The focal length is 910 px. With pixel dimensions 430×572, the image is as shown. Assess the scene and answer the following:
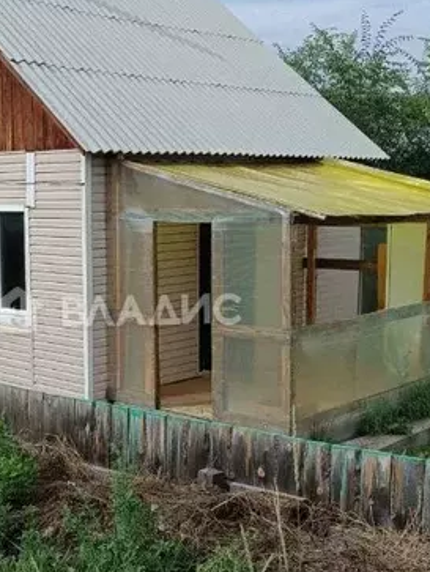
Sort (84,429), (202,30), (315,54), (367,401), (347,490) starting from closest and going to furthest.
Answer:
(347,490), (84,429), (367,401), (202,30), (315,54)

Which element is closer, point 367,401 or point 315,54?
point 367,401

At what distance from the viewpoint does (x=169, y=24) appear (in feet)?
44.3

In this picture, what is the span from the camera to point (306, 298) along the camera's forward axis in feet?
27.7

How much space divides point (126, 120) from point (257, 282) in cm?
259

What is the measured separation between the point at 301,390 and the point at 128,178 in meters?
2.85

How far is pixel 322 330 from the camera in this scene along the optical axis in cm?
852

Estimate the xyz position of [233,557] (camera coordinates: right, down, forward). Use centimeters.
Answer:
(10, 142, 474)

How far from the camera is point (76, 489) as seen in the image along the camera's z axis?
5.70 meters

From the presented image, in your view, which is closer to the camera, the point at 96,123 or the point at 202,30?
the point at 96,123

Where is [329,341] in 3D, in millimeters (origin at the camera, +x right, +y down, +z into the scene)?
(1064, 518, 8631)

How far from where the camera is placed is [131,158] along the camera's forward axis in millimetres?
9428

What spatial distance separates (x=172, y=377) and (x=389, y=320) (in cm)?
261

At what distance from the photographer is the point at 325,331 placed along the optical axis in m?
8.57

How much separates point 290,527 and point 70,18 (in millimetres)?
8166

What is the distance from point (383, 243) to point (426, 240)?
0.50 meters

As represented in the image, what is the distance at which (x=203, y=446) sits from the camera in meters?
5.97

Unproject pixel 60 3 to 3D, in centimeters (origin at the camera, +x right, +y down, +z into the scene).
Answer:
(-198, -362, 1165)

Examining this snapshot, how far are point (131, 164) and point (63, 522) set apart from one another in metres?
4.78

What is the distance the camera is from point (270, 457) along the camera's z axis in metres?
5.70

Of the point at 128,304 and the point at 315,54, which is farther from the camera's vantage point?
the point at 315,54

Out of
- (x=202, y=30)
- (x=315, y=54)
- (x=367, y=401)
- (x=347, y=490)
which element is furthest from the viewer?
(x=315, y=54)

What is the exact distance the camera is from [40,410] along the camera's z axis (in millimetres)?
6733
